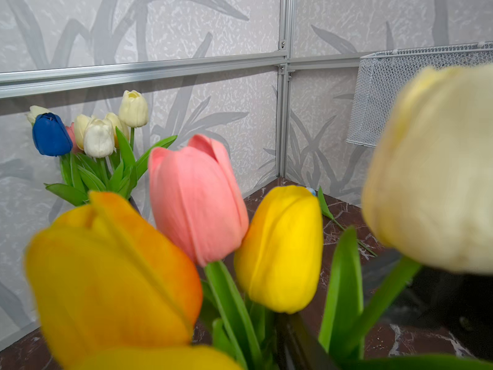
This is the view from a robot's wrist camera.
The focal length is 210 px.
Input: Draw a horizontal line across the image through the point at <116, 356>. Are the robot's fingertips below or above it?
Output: Above.
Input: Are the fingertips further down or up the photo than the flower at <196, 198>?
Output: Down.
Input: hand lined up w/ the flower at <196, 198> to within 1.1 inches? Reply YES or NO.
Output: NO.
